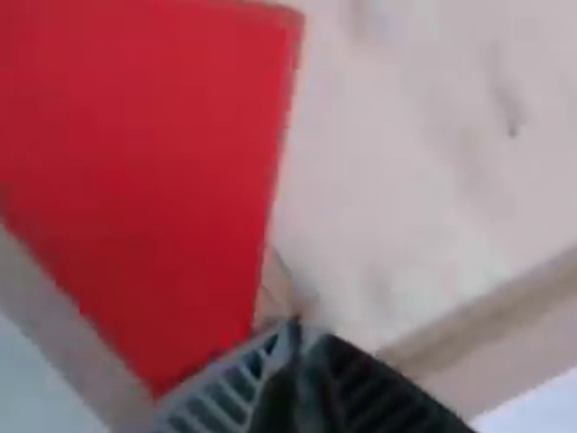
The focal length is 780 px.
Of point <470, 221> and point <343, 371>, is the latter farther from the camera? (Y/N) N.
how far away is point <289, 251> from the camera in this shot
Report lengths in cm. 14 cm.
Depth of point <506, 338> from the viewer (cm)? 14 cm.
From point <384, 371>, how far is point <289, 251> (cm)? 4 cm.
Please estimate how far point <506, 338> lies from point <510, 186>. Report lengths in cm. 3 cm.
